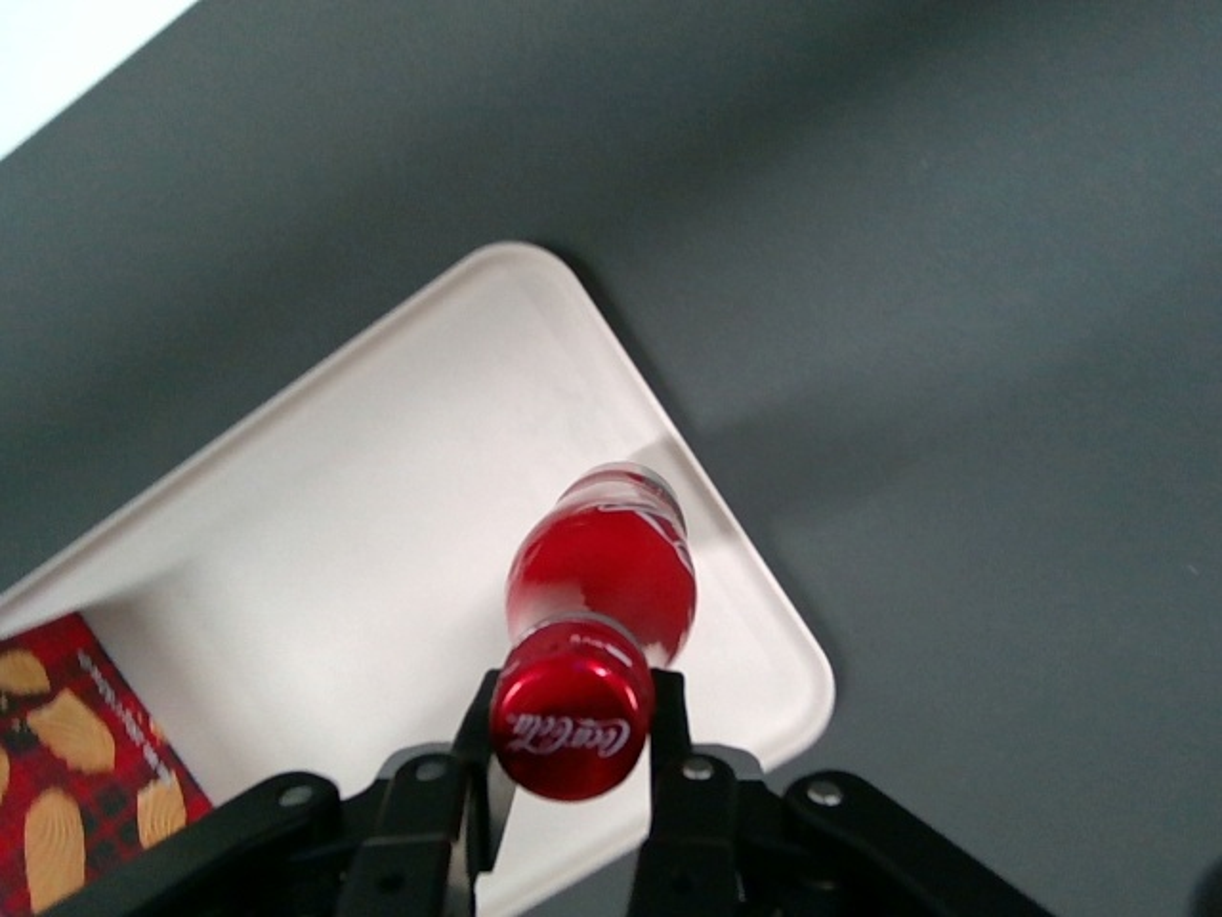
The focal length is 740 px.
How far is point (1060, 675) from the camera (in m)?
0.322
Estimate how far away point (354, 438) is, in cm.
32.4
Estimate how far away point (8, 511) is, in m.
0.339
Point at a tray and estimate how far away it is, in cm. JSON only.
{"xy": [294, 597], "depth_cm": 33.3}
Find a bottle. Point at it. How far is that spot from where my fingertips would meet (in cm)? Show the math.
Where the fingertips would meet: pixel (573, 712), depth ≈ 15.5 cm
Bottle: pixel (600, 587), depth ≈ 17.1 cm
Ahead = object depth - fingertip depth = 17.1 - 15.5 = 1.6 cm
Right of the fingertips ≈ 0.5 cm
Down from the fingertips ≈ -2.4 cm
Distance = √(ahead² + right² + down²) = √(1.6² + 0.5² + (-2.4)²) = 2.9 cm
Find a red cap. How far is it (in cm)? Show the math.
Position in the image: (575, 688)
Edge pixels: (540, 795), (604, 623)
Apparent size = √((604 - 540)² + (795 - 623)²) = 184 px
Real size ≈ 3.0 cm
Depth = focal length × real size / apparent size = 740 × 3.0 / 184 = 12.1 cm
